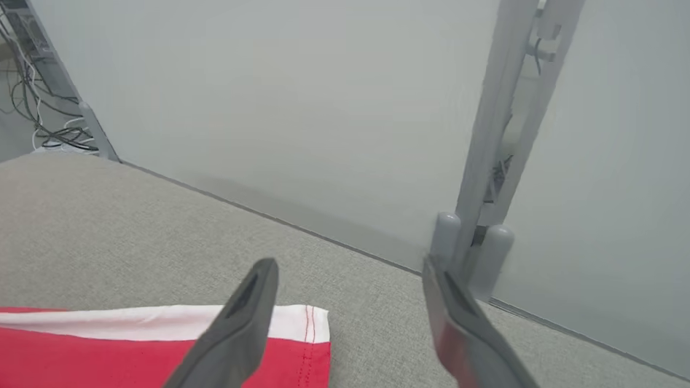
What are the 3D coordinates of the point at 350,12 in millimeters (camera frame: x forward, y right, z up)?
(424, 6, 212)

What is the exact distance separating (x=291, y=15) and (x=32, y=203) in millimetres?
383

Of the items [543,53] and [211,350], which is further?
[543,53]

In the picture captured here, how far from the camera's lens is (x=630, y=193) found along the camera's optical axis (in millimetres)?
386

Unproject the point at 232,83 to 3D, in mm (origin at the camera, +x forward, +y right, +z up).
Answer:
(577, -180, 176)

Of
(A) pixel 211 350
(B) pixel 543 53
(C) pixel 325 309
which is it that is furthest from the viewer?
(B) pixel 543 53

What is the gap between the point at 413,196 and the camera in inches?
21.06

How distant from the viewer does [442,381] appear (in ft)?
0.808

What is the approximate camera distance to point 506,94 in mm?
398

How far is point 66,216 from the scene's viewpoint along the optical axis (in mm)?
386

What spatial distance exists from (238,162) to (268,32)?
0.267m

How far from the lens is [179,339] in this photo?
259mm

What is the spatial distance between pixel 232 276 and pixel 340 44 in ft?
1.008

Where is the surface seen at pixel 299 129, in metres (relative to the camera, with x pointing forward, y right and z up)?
(0.565, -0.071, 0.101)

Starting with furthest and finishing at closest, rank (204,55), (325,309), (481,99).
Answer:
(204,55)
(481,99)
(325,309)

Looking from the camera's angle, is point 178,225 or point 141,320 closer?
point 141,320

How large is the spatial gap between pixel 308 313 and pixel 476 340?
8.83 inches

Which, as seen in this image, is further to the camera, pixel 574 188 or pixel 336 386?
pixel 574 188

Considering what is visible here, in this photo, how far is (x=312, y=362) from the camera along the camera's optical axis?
0.252 meters

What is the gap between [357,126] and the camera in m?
0.510

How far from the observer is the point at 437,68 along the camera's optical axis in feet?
1.359

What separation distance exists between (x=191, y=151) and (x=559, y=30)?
0.654 meters

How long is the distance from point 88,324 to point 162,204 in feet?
0.531
